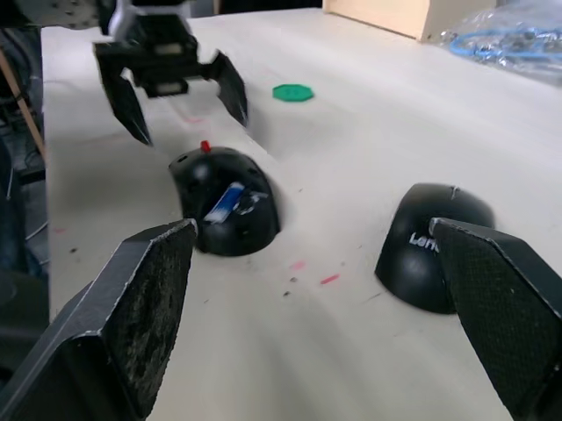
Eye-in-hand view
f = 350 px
depth to the blue-and-silver battery at pixel column 226, row 200:
0.211 meters.
the spot at column 299, row 286 or the spot at column 156, row 284 farther away:
The spot at column 299, row 286.
Euclidean distance the spot at column 356, row 364 to the blue-and-silver battery at pixel column 226, row 200:
0.115 meters.
the spot at column 370, row 12 vs the spot at column 273, row 239 nearer:
The spot at column 273, row 239.
distance from the spot at column 370, row 12 to the spot at column 242, row 406:
0.766 meters.
